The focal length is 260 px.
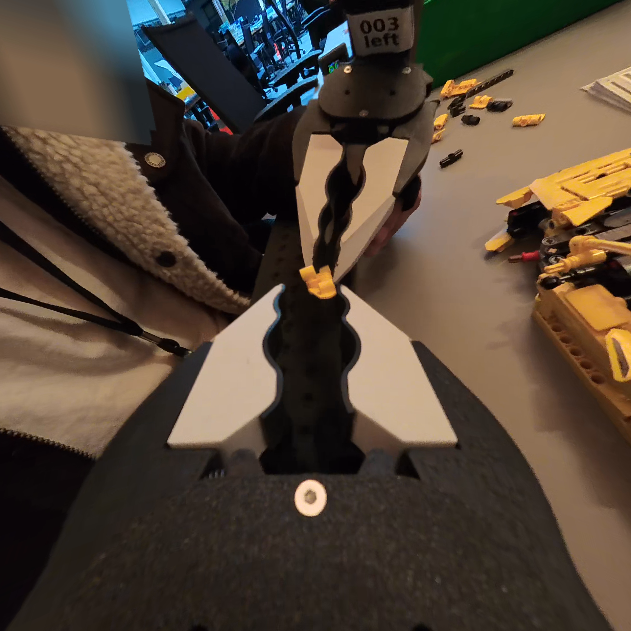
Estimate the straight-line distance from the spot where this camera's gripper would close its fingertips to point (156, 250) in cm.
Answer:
14.1

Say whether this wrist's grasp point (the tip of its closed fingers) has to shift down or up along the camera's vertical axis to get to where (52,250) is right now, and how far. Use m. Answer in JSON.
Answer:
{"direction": "up", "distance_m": 0.031}

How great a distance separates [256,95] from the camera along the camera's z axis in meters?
1.165

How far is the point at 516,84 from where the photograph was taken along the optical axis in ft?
1.093

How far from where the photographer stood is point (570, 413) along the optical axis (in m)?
0.135

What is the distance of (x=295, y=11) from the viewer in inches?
136.27

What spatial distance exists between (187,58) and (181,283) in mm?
1093

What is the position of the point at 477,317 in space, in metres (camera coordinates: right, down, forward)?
(0.113, 0.001, 0.185)

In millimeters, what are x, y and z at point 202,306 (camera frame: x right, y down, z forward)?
(-119, -10, 281)

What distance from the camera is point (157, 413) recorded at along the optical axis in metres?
0.069

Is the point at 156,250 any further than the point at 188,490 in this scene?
Yes

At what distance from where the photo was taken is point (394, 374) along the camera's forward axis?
8.1cm

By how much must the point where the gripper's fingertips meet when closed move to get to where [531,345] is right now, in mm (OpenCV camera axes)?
(132, 33, 8)

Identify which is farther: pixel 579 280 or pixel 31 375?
pixel 31 375

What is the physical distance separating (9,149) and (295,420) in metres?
0.245

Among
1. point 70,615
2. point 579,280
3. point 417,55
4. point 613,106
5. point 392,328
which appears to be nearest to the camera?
point 70,615

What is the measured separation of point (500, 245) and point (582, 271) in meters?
0.081

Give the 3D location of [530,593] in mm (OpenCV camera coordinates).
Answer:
(32, 41, 39)

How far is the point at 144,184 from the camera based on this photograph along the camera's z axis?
0.191m

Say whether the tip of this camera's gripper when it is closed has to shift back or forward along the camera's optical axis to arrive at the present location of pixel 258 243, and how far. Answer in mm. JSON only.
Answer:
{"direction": "forward", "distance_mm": 201}

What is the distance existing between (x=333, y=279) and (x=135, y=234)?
0.155 metres

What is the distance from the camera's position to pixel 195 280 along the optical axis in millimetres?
230

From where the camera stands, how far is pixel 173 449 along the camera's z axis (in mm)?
62

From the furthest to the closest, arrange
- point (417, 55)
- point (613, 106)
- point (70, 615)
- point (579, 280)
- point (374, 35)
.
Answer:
point (417, 55) > point (613, 106) > point (374, 35) > point (579, 280) > point (70, 615)

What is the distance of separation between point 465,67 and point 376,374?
1.815 feet

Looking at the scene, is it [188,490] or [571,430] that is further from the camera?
[571,430]

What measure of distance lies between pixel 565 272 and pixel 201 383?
0.181 metres
